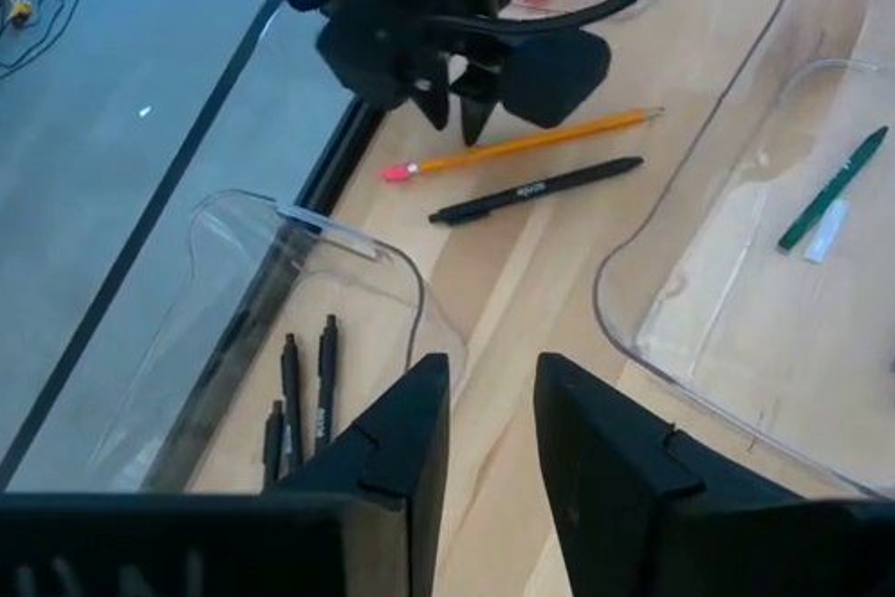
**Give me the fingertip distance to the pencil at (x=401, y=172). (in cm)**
34.5 centimeters.

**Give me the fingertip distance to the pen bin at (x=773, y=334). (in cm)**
27.2 centimeters.

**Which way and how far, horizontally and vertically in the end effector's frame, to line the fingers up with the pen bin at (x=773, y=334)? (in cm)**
Right: 17.2 centimeters, down: 7.7 centimeters.

